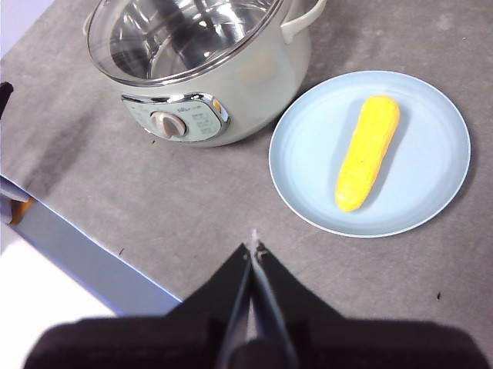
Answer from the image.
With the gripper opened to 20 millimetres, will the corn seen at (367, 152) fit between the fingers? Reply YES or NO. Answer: NO
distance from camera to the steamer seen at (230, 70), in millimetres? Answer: 333
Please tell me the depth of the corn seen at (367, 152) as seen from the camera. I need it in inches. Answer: 13.6
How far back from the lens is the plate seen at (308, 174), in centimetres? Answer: 39.2
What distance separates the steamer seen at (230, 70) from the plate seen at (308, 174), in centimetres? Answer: 14.2
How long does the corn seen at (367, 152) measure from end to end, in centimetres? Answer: 12.9
